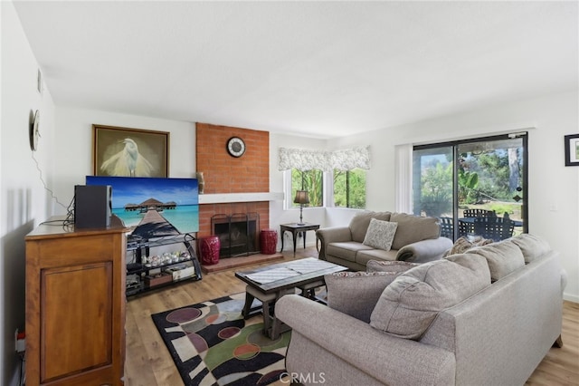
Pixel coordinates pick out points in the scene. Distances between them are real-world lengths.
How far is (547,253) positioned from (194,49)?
10.1 ft

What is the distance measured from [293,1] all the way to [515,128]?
10.9ft

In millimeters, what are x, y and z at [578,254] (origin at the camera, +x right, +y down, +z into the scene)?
(3174, 671, 3127)

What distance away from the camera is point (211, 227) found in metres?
4.73

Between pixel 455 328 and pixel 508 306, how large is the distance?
65 centimetres

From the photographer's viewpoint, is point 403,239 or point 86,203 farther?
point 403,239

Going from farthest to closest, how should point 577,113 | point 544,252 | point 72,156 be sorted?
point 72,156, point 577,113, point 544,252

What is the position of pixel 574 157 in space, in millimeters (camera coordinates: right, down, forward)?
(3128, -392, 3121)

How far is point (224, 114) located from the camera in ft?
13.3

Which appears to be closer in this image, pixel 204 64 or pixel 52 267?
pixel 52 267

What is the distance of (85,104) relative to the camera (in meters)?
3.57

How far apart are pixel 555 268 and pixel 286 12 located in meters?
2.65

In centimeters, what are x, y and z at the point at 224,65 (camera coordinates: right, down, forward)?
(-55, -109, 244)

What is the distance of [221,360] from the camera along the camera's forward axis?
6.93 ft

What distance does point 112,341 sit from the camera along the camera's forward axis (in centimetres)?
164

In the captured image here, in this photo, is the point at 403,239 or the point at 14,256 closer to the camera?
the point at 14,256

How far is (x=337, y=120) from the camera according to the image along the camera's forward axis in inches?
174

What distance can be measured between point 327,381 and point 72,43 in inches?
109

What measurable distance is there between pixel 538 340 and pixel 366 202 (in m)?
3.61

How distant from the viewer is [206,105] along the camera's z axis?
3.60 m

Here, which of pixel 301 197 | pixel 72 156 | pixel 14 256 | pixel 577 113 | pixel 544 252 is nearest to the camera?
pixel 14 256

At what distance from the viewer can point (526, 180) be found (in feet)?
11.5

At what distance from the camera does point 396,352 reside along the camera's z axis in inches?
43.8
